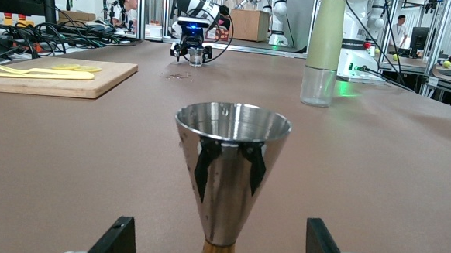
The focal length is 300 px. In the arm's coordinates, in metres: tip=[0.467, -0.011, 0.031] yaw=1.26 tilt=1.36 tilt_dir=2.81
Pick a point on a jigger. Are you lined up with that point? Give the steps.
Jigger: at (232, 141)
Going straight down, the gripper lands at: (221, 224)
Gap right in the picture ≈ 0.001 m
Gap up in the picture ≈ -0.030 m (measured in the arm's xy plane; from this camera angle, the point appears above the landing spot)
Picture right, in the arm's axes = (cos(yaw), sin(yaw)) = (cos(1.26), sin(1.26)) = (0.306, 0.952)
Picture up, in the arm's axes = (-sin(yaw), cos(yaw)) = (-0.952, 0.306)
Move = gap right × picture right + gap up × picture up = 0.001 × (0.306, 0.952) + (-0.030) × (-0.952, 0.306) = (0.029, -0.008) m
New position = tip + move = (0.467, -0.011) + (0.029, -0.008) = (0.496, -0.019) m
Length of the move = √(0.029² + (-0.008)²) = 0.030 m
Lined up (within 0.02 m)? 0.030 ≥ 0.02, so no
